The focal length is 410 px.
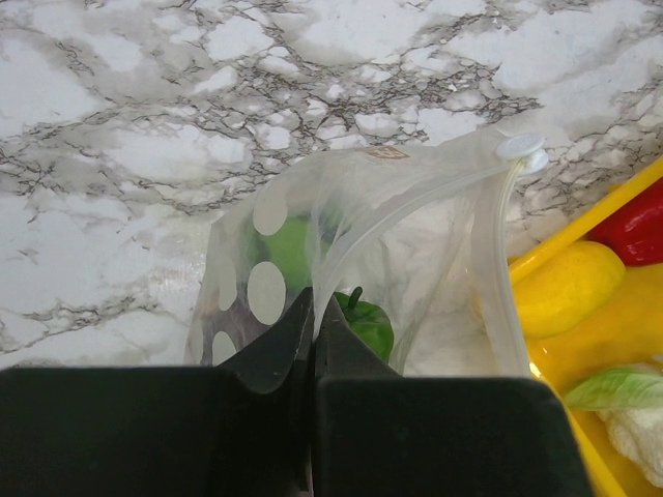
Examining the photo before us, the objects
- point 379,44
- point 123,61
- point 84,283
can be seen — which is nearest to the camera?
point 84,283

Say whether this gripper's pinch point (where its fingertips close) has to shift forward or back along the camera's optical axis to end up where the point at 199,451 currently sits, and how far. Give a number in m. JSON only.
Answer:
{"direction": "back", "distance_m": 0.115}

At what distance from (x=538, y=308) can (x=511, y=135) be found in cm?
16.4

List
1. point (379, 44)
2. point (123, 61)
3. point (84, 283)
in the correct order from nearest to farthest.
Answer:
point (84, 283) < point (123, 61) < point (379, 44)

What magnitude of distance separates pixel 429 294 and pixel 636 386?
16.9 centimetres

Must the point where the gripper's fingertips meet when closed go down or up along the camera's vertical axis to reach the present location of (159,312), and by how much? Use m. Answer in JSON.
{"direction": "down", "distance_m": 0.029}

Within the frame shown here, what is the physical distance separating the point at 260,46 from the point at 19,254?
26.6 centimetres

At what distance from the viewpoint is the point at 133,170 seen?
13.26 inches

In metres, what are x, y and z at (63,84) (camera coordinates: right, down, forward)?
(-0.228, -0.142, 0.338)

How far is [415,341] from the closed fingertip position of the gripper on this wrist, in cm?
22.1

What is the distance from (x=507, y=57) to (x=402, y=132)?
0.442 feet

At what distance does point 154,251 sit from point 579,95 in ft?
1.390

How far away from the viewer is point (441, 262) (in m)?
0.362

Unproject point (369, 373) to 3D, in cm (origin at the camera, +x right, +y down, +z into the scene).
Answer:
(0.7, 2.3, 7.7)

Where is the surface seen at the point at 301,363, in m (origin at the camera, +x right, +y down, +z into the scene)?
(-0.007, 0.023, 0.083)

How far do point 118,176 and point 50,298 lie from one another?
0.111m

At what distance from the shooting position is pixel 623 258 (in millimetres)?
337

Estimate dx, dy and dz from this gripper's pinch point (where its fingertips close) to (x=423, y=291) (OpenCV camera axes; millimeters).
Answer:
(84, 15, 206)

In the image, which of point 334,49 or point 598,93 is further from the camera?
point 598,93

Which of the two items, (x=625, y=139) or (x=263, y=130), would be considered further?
(x=625, y=139)

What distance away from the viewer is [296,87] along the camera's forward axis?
36.2 cm

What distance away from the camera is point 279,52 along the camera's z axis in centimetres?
36.4

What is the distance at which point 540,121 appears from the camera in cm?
38.8

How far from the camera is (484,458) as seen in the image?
29mm

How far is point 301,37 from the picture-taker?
368 mm

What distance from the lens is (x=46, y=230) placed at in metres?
0.323
